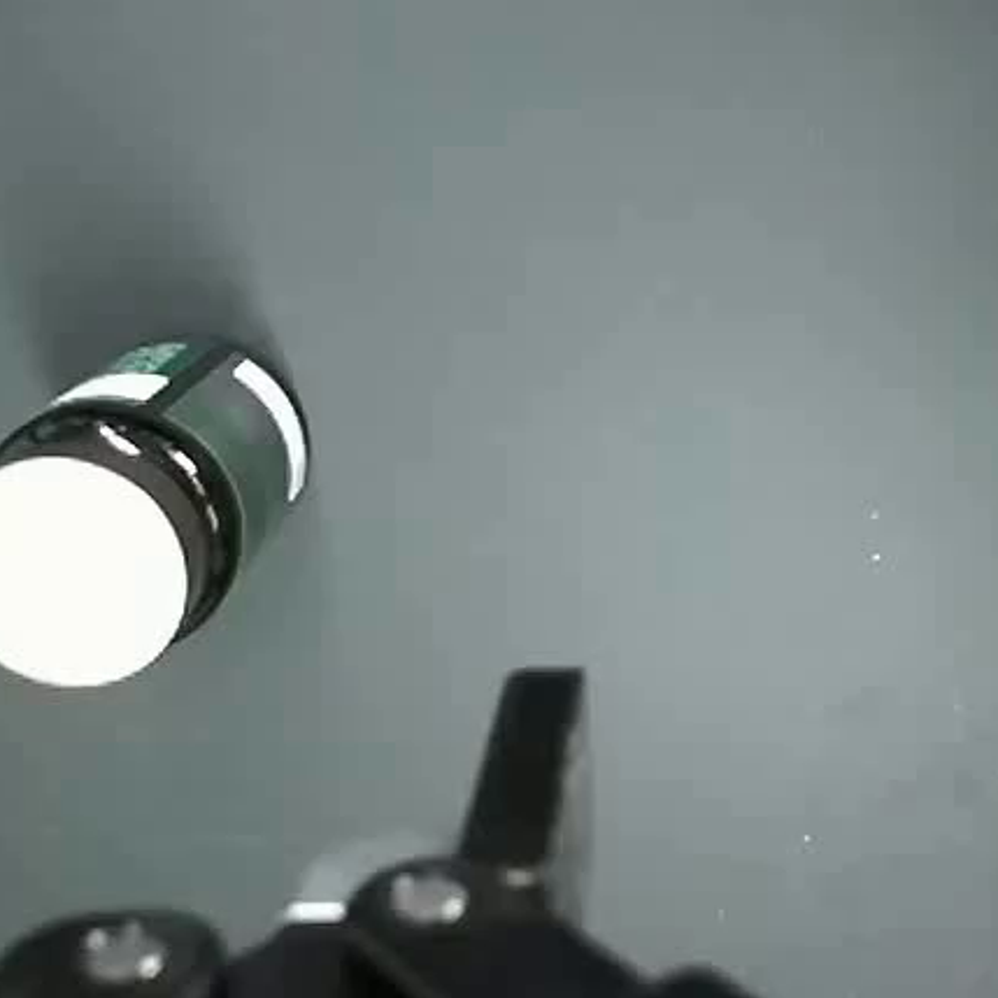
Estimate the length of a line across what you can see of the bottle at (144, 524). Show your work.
Actual size ≈ 6.0 cm
Endpoints: (35, 415), (221, 601)
Size in pixels = sqrt((221 - 35)^2 + (601 - 415)^2) = 263 px
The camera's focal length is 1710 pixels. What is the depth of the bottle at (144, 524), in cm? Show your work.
Depth = focal length * actual size / size in pixels = 1710 * 6.0 / 263 = 39.0 cm
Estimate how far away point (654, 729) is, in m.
0.527
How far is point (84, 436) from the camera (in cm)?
39.0
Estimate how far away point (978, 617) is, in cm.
51.8
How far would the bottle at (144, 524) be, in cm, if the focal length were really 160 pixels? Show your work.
Depth = focal length * actual size / size in pixels = 160 * 6.0 / 263 = 3.7 cm
